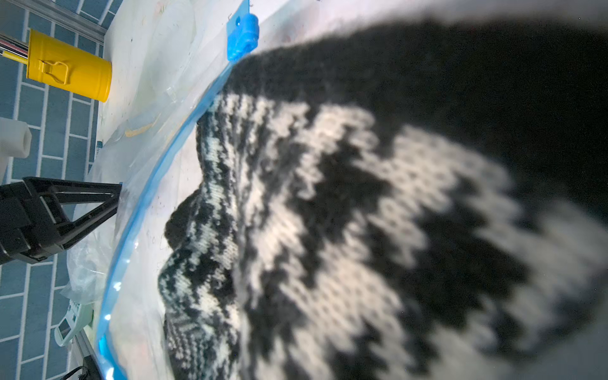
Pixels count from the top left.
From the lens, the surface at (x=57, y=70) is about 0.421 m away.
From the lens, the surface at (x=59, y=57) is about 0.419 m away.
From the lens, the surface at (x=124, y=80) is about 0.410 m away.
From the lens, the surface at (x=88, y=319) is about 0.447 m away.
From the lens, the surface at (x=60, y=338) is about 0.456 m away.
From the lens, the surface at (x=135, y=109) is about 0.365 m away.
